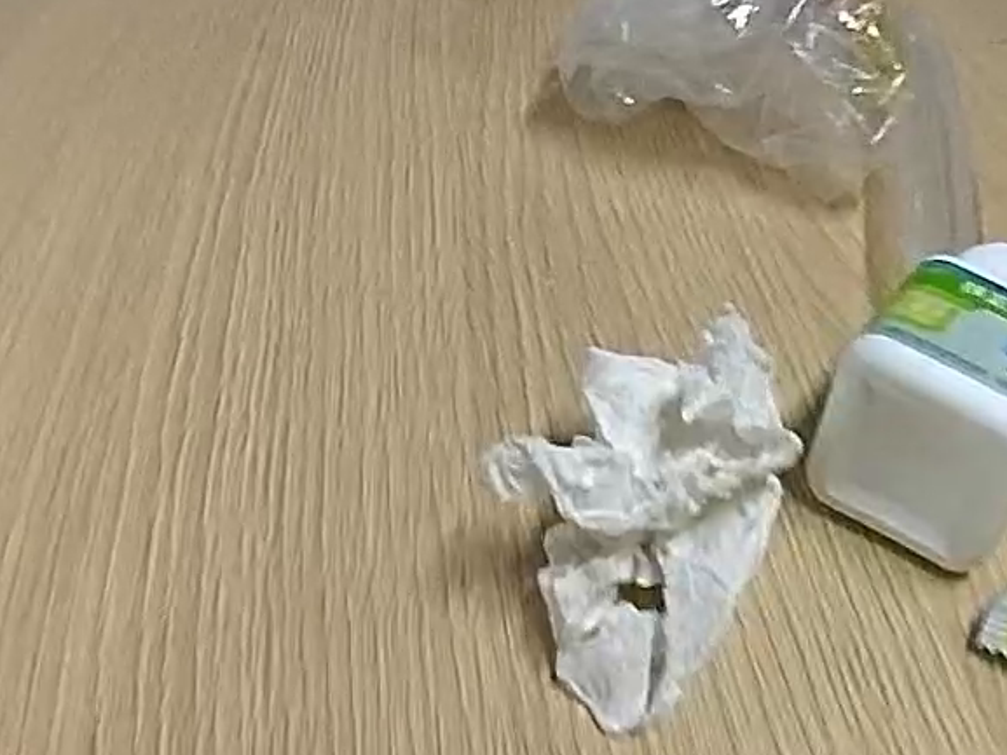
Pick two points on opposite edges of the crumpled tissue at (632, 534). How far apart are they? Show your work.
Physical size ≈ 4.5 cm
Opposite edges: (539, 567), (781, 483)
Size in the image = sqrt((781 - 539)^2 + (567 - 483)^2) = 256 px
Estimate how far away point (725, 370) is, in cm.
18.7
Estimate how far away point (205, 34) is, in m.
0.337
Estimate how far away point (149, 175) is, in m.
0.269
